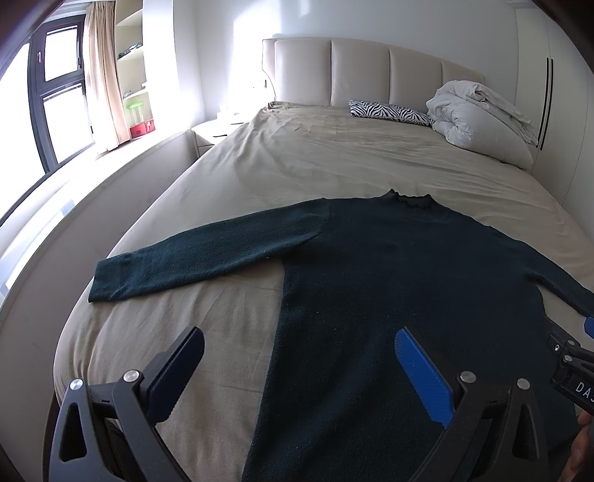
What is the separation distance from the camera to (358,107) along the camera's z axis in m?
1.267

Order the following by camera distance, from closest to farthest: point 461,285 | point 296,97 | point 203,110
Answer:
1. point 461,285
2. point 296,97
3. point 203,110

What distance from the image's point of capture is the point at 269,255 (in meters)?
0.315

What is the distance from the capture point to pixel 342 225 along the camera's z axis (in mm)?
364

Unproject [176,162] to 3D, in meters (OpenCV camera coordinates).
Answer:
(-0.866, -0.588, 1.464)

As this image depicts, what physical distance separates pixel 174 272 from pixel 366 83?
1691 millimetres

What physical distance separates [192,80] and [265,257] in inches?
81.58

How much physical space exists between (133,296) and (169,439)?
201 millimetres

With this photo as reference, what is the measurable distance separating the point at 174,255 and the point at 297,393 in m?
0.263

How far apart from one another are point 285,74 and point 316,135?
1037 millimetres

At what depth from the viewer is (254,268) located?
0.991 ft

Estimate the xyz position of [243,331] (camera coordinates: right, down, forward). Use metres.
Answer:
(-0.058, 0.096, 0.232)

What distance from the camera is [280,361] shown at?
0.670 feet

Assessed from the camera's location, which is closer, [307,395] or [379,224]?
[307,395]

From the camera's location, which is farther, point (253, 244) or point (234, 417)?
point (253, 244)

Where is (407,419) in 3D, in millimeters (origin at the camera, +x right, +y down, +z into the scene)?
(98, 155, 143)

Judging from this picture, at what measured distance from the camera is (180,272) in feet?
0.961

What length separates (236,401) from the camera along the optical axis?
174mm

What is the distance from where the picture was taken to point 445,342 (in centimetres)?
19.5

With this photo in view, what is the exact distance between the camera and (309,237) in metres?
0.342

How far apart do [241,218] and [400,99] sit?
158.6 cm

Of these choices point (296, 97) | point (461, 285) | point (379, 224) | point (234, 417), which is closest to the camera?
point (234, 417)
